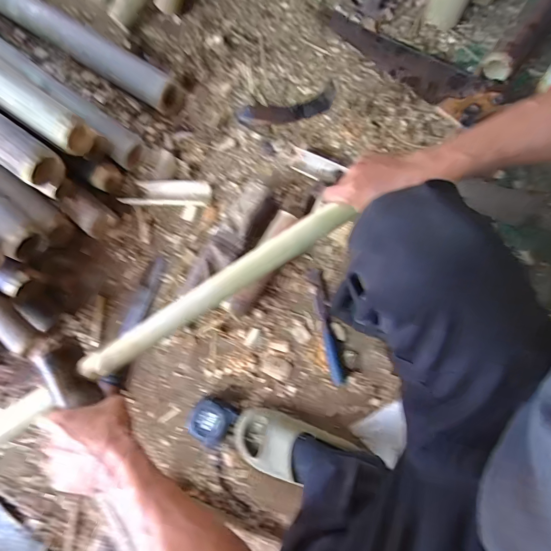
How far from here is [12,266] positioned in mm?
675

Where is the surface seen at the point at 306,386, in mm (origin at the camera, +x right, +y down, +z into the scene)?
(60, 216, 730)

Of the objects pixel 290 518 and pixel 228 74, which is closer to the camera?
pixel 290 518

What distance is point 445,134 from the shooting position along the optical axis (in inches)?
30.56

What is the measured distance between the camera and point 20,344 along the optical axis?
64.3cm

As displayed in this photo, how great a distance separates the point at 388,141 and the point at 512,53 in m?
0.27

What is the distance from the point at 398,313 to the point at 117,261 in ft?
2.21

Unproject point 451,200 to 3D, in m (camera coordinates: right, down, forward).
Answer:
(0.131, -0.056, 0.279)

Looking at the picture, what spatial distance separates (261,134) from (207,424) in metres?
0.60

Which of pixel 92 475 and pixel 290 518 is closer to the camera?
pixel 92 475

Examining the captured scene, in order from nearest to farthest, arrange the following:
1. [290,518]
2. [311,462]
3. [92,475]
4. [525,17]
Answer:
1. [92,475]
2. [311,462]
3. [290,518]
4. [525,17]

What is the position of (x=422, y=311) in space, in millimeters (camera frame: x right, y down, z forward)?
(104, 26, 266)

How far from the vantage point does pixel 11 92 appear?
667 mm

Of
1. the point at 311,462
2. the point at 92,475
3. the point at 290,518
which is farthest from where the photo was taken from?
the point at 290,518

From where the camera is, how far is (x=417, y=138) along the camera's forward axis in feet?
2.57

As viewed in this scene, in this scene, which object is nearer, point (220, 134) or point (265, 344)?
point (265, 344)

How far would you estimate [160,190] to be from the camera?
801 millimetres

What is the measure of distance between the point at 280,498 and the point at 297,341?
0.29 meters

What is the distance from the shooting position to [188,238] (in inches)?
31.18

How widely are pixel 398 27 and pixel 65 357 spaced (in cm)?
90.9

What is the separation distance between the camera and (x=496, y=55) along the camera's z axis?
725 millimetres

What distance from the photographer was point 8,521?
0.70 m

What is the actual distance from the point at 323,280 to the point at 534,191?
44.2cm
